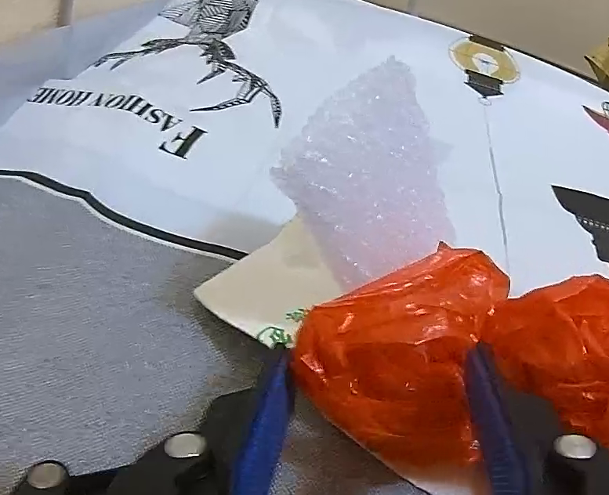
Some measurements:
Operator: Tell me how far it is between the crumpled orange plastic bag at x=502, y=349 and the white card at x=259, y=291.
Robot: 8.7 centimeters
Operator: Depth order question: does the spot at pixel x=433, y=464 come after the spot at pixel x=154, y=235 going away from the camera? Yes or no?
Robot: No
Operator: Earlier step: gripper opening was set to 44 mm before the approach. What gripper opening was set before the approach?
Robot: The gripper opening was set to 44 mm.
Operator: Estimate how far from the lens the crumpled orange plastic bag at x=502, y=349 is.
Robot: 11.4 centimeters
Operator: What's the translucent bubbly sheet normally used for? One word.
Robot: Packaging
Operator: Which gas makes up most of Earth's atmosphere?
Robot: Nitrogen gas
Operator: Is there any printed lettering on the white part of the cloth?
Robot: Yes, there is lettering printed on it.
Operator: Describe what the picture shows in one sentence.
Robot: A gripper's two fingers are over crumpled red-orange plastic, next to a translucent bubbly sheet and a pale piece with green print, on a grey and white patterned cloth.
Operator: what depth is the white card at x=259, y=291 at
Robot: 17.0 centimeters
